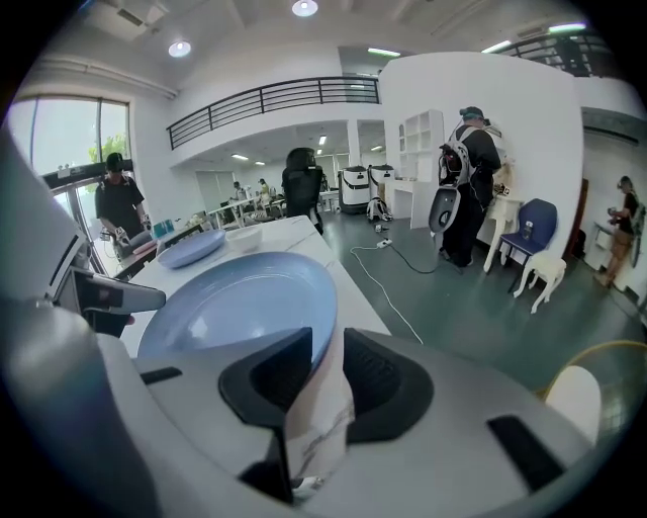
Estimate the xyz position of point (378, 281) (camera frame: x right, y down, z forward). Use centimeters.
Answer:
(44.0, 22.4, 131.5)

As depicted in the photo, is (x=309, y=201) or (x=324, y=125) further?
(x=324, y=125)

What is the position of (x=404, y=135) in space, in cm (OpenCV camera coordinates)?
(136.2, -218.9, 215.2)

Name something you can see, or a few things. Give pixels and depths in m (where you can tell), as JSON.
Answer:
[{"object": "plate", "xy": [243, 303], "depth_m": 0.164}, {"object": "person", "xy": [482, 153]}]

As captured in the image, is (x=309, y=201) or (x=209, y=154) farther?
(x=209, y=154)

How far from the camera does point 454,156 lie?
0.92m

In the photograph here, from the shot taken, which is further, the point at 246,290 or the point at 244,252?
the point at 244,252

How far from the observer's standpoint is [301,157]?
1062 millimetres

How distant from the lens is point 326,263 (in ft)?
0.94

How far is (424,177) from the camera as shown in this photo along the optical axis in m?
2.23

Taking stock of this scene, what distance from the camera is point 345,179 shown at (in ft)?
10.42

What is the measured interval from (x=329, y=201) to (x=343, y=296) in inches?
173.04

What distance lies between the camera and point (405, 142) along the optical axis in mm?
2190

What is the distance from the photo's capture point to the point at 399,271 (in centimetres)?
139.7

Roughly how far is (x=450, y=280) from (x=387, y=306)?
68.2 centimetres

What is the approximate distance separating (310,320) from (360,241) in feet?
6.63

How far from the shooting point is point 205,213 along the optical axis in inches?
182.39

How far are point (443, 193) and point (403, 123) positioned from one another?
80.16 inches
